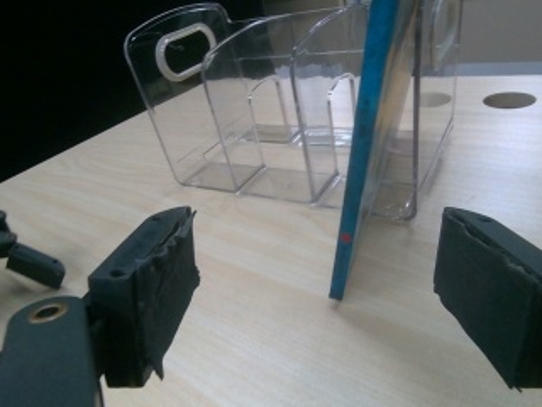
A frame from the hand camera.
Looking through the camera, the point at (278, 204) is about 31 cm away.
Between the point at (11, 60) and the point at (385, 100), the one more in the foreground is the point at (385, 100).
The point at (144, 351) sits 7 cm from the camera.
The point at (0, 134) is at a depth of 106 cm.
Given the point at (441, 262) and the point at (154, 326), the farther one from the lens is the point at (441, 262).
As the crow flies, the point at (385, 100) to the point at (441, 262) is 8 cm.
